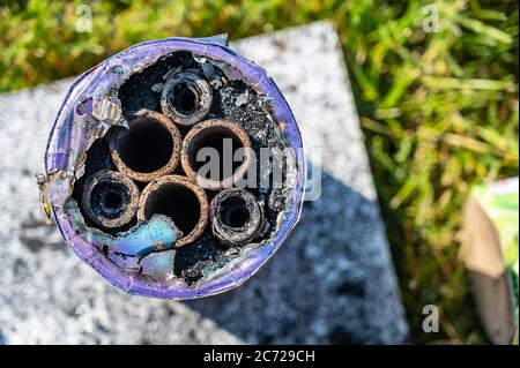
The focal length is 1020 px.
The rusty brown tube seen at (147, 147) measures 0.9 inches across.
The estimated width of the cylindrical cardboard tube seen at (215, 154) is 0.9 inches.
The real width of the burnt firework tube seen at (158, 163) is roughly 3.1 inches.
